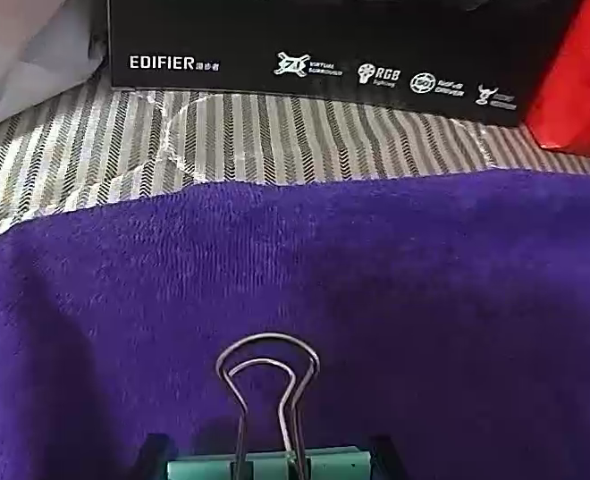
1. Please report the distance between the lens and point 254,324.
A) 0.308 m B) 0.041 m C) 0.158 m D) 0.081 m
C)
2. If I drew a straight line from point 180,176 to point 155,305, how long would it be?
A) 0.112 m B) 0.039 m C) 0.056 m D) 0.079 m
D)
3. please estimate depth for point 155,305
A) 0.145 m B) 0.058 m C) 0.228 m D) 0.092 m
A)
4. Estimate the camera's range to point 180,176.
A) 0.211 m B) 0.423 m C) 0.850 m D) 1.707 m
A)
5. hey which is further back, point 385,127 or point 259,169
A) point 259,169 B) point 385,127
B)
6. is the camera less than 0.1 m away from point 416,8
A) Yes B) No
B)
